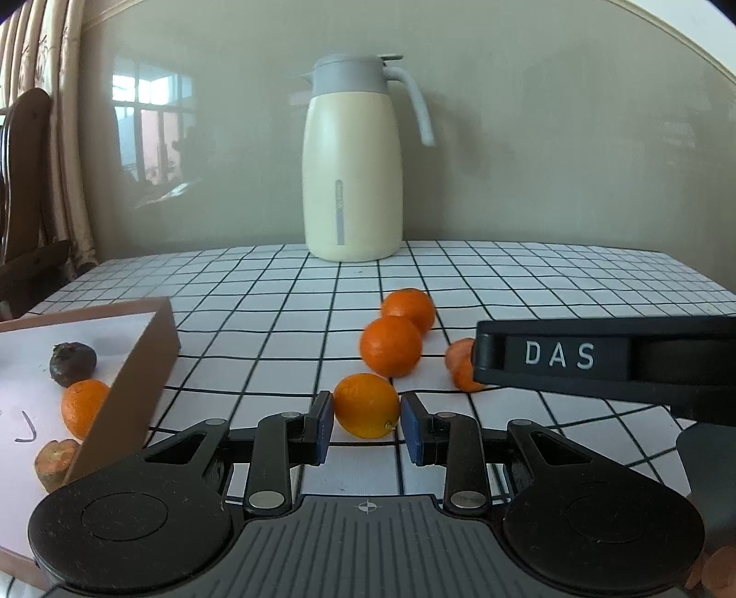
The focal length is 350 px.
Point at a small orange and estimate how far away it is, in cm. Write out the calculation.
Pixel: (364, 399)
Opposite edges: (366, 373), (366, 438)
Size in the image = 438 − 373 = 65 px
Physical size ≈ 2.8 cm
Depth = focal length × physical size ÷ size in the image = 350 × 2.8 ÷ 65 = 15.1 cm
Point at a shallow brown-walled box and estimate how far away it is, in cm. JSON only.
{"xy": [118, 433], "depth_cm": 13.2}
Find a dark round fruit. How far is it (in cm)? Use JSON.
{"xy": [75, 364], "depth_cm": 18.9}
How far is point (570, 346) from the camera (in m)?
0.073
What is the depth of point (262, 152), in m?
0.494
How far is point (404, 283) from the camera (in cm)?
37.0
